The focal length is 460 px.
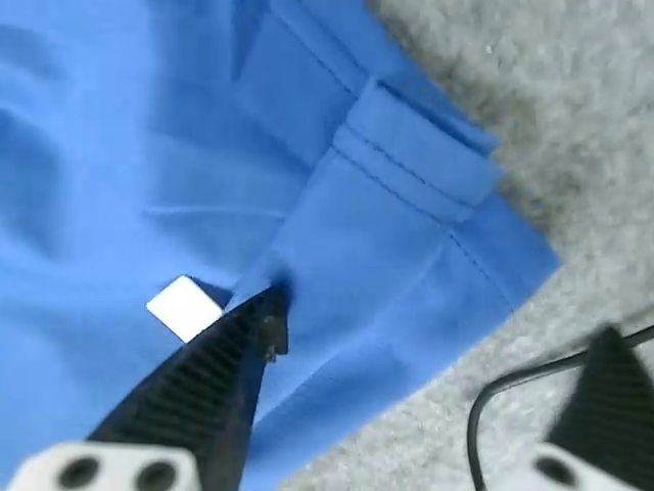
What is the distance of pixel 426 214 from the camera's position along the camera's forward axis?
12.8 centimetres

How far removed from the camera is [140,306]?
6.09 inches

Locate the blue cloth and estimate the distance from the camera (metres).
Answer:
(368, 205), 0.129 metres

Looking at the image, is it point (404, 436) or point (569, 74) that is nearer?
point (569, 74)

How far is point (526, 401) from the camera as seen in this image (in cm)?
16.2

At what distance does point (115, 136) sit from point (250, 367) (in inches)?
2.91

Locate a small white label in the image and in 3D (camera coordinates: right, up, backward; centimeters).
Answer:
[184,306], at (-4.5, -2.2, -15.1)

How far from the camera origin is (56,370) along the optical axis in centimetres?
16.8

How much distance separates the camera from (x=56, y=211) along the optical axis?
0.140m

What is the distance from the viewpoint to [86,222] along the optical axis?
5.54 inches

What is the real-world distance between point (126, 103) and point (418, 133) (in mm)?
77

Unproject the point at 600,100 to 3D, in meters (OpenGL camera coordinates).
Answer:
(0.069, 0.034, -0.115)

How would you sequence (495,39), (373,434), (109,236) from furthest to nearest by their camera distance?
(373,434) → (109,236) → (495,39)

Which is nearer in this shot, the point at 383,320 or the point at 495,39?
the point at 495,39

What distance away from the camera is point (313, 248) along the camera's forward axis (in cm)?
13.6

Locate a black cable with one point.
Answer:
(516, 376)

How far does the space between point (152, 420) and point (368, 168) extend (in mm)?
78

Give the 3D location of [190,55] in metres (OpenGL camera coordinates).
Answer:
(-0.033, 0.046, -0.117)

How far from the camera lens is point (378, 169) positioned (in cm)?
12.4

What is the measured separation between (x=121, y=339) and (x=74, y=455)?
0.303 feet
